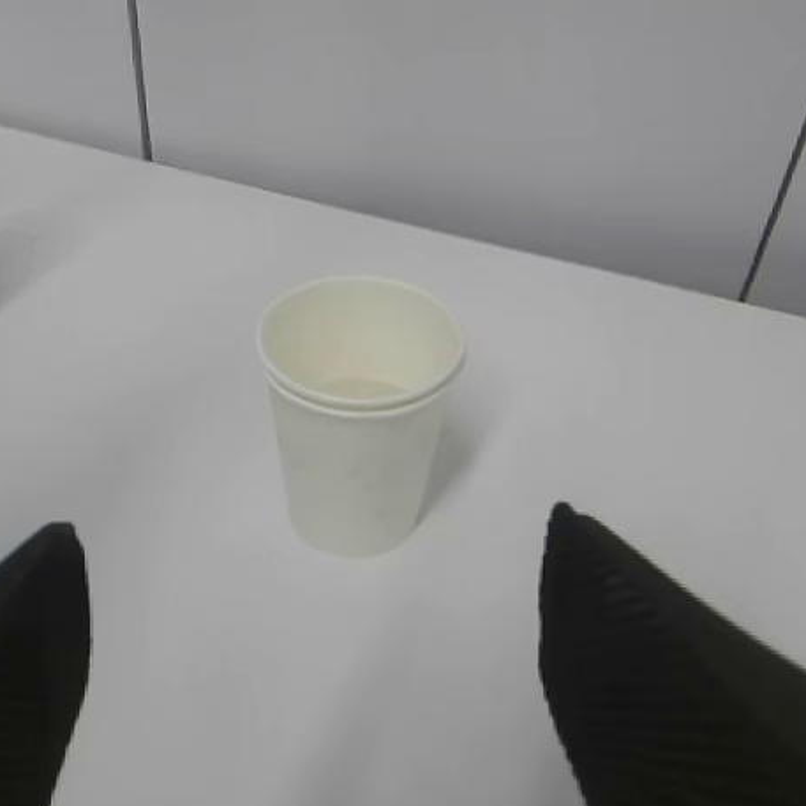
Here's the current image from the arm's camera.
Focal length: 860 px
Input: How wide does the cup measure? No need to be exact.
Output: 0.06 metres
Input: The cup: how long? No need to be exact.
Output: 0.10 metres
Input: Estimate how far from the lens the cup is. No need to be exact.
Output: 0.34 metres
